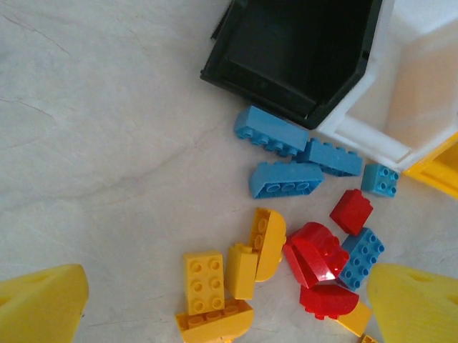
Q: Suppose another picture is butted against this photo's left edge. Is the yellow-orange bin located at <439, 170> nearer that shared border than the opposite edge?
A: no
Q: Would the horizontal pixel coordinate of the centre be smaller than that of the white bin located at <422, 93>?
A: yes
